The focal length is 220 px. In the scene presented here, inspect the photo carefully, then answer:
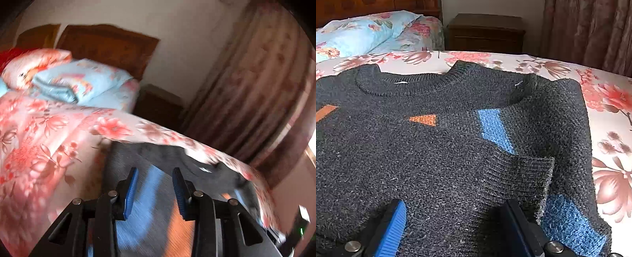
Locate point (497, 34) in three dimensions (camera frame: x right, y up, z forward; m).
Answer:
(0.158, 0.585, 1.276)

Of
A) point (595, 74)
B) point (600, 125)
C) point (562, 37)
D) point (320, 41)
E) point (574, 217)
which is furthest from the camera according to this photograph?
point (562, 37)

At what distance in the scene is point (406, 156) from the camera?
14.9 centimetres

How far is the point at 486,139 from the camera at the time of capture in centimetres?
16.8

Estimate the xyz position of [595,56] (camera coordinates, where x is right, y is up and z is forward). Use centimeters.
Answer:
(40.5, 24.4, 61.6)

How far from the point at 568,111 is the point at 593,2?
2.262ft

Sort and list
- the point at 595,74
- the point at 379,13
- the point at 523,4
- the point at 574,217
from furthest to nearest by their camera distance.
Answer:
the point at 523,4
the point at 379,13
the point at 595,74
the point at 574,217

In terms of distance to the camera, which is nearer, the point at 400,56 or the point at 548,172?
the point at 548,172

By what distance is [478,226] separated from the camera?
4.30 inches

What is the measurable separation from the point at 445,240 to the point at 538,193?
0.058m

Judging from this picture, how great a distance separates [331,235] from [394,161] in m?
0.067

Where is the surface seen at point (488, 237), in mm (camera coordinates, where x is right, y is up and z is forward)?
(9, -57, 105)

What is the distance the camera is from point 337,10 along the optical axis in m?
1.404

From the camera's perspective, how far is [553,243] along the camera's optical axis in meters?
0.076

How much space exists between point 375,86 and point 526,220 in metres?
0.232

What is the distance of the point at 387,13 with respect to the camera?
3.860 feet

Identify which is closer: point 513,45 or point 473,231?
point 473,231

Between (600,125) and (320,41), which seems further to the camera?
(320,41)

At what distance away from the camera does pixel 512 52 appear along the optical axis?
4.344ft

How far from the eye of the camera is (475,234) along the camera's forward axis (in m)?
0.106

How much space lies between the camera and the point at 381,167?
0.457 ft

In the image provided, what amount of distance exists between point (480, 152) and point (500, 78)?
0.400ft

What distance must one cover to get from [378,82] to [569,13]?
3.258 ft
